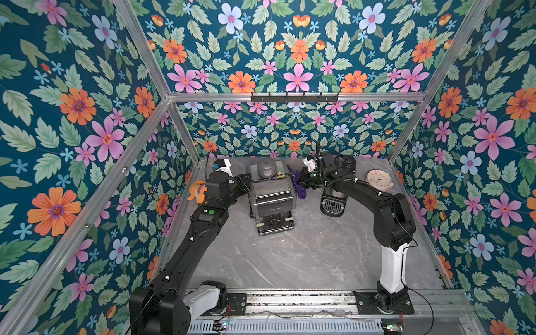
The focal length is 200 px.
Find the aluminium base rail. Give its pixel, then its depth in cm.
(459, 314), 72.9 cm
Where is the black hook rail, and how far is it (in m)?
(287, 99), 0.933 m
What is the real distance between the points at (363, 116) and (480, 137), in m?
0.472
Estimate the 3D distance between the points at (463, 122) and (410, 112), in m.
0.287
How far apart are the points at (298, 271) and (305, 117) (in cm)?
73.0
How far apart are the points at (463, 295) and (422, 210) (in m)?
0.369
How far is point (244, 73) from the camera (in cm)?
87.6
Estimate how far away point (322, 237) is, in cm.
92.1
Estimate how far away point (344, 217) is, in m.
0.982
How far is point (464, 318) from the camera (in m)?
0.733
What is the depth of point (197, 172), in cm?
118.4
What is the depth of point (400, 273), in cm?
60.7
